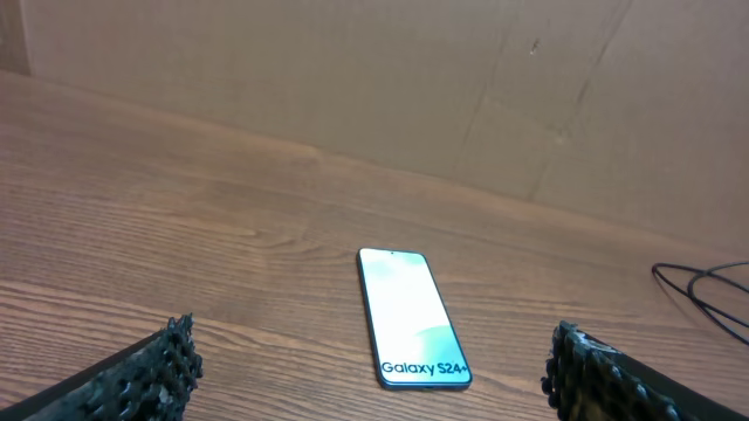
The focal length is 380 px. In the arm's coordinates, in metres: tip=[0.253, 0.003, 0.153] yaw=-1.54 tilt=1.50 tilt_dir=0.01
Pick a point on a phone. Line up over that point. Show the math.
Phone: pixel (419, 357)
Going straight down, the gripper lands: below the image
Offset right in the image ≈ 0.081 m
Offset up in the image ≈ 0.135 m
Image right, in the arm's axes = (cos(yaw), sin(yaw)) = (cos(-1.54), sin(-1.54)) = (0.031, -1.000)
Image up, in the arm's axes = (-sin(yaw), cos(yaw)) = (1.000, 0.031)
Move = offset right · image right + offset up · image up = 0.081 · (0.031, -1.000) + 0.135 · (1.000, 0.031) = (0.138, -0.077) m
New position = tip + move = (0.253, 0.003) + (0.138, -0.077) = (0.391, -0.074) m
Distance to move = √(0.138² + (-0.077)²) = 0.158 m
Lined up already (within 0.02 m)? 0.158 ≥ 0.02, so no
